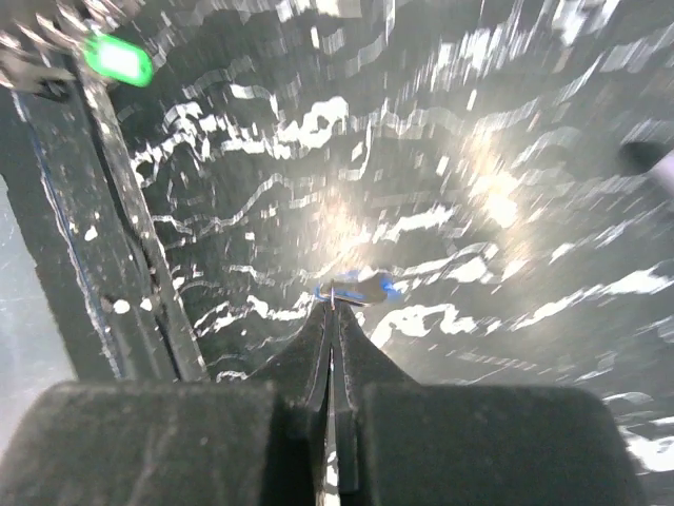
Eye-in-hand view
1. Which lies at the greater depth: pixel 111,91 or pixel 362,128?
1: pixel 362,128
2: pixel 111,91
2
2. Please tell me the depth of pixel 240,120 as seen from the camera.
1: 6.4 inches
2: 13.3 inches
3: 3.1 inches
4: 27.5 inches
2
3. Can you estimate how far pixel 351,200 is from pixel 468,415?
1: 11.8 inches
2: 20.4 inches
1
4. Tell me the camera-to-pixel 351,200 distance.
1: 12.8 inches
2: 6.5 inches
1
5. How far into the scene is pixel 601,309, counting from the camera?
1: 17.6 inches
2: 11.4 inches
2
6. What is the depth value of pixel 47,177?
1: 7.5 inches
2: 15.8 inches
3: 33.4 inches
2
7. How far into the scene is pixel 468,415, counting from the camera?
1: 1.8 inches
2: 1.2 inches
2
